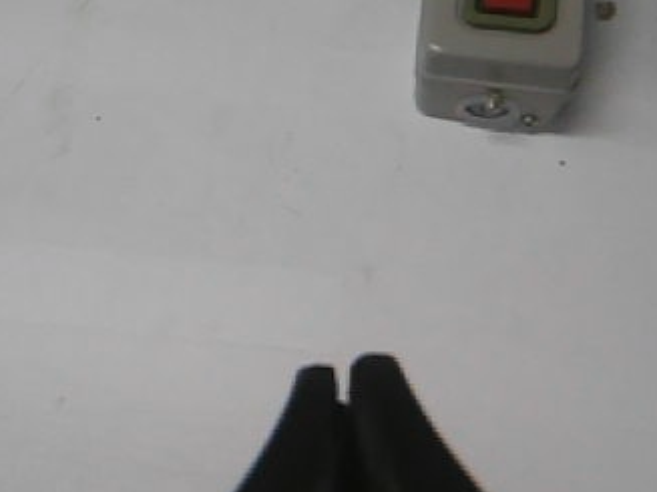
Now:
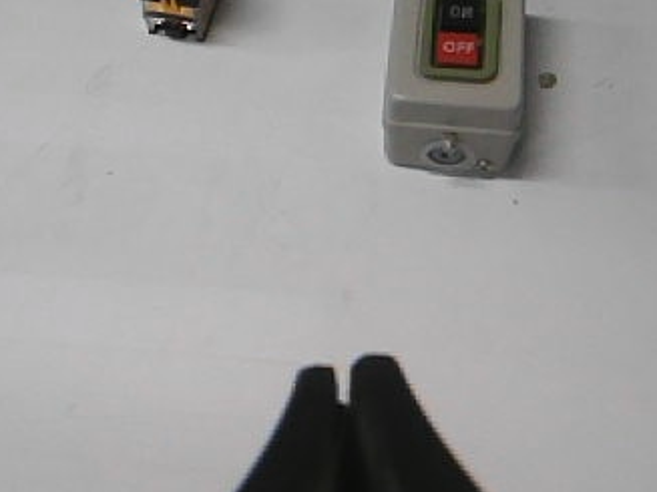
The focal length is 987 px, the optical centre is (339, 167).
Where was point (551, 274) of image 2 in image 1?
[600, 251]
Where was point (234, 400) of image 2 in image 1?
[241, 396]
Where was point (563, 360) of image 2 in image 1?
[609, 355]
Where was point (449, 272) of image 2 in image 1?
[484, 247]
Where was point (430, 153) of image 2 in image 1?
[469, 107]
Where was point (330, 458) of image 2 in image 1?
on the gripper
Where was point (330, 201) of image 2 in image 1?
[351, 157]
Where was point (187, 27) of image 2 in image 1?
out of view
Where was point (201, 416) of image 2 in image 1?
[205, 414]
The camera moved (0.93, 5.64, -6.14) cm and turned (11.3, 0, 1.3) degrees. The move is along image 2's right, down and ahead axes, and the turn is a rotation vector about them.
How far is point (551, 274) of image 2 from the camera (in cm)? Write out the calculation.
Same point in image 1: (600, 251)
Lens distortion: small
With the camera's turn undone = (600, 251) rotated by (-11.3, 0, -1.3) degrees = (614, 447)
Disparity in y = 447 - 274 = 173 px
Pixels from centre = 447 - 167 = 280 px
Depth = (focal length * move down - pixels from centre * move ahead) / disparity = (987 * 5.64 - 280 * (-6.14)) / 173 = (5566.68 - (-1719.2)) / 173 = 7285.88 / 173 = 42.1 cm
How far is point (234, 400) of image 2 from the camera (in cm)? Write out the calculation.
Same point in image 1: (241, 396)
Lens distortion: small
With the camera's turn undone = (241, 396) rotated by (-11.3, 0, -1.3) degrees = (242, 616)
Disparity in y = 616 - 400 = 216 px
Pixels from centre = 616 - 167 = 449 px
Depth = (focal length * move down - pixels from centre * move ahead) / disparity = (987 * 5.64 - 449 * (-6.14)) / 216 = (5566.68 - (-2756.86)) / 216 = 8323.54 / 216 = 38.5 cm
